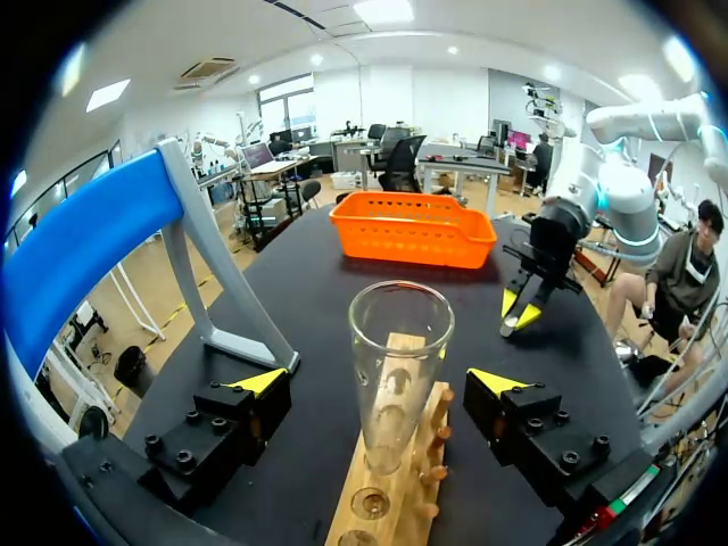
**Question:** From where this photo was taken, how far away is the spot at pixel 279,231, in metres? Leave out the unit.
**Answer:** 2.318

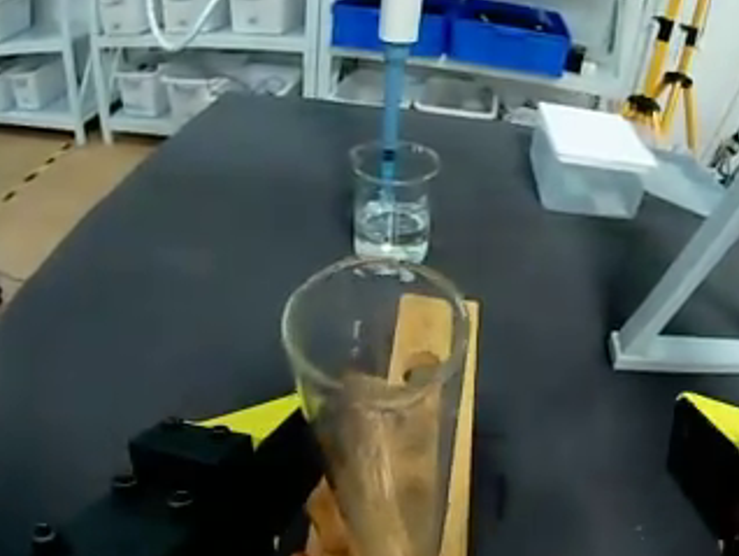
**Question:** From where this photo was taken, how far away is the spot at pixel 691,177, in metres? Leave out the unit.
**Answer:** 0.432

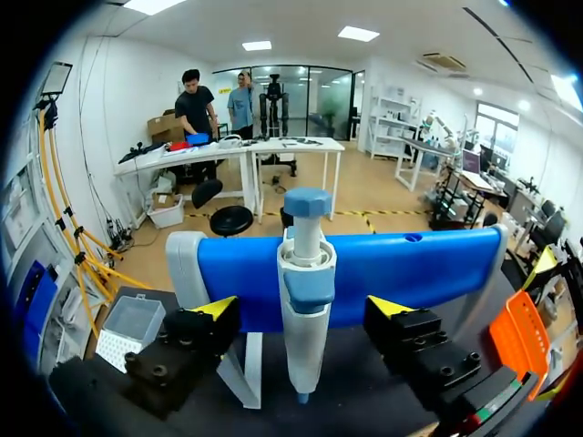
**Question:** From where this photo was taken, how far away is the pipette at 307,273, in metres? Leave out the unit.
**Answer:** 0.078

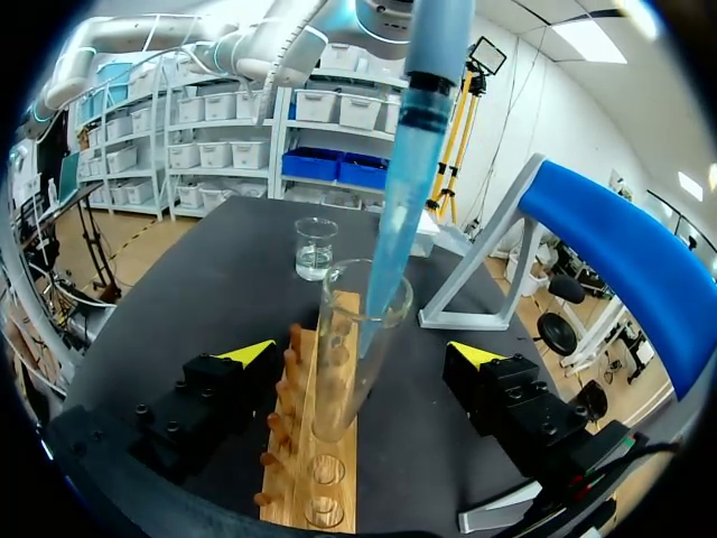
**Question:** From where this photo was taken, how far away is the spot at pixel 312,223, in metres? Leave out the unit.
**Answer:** 0.363

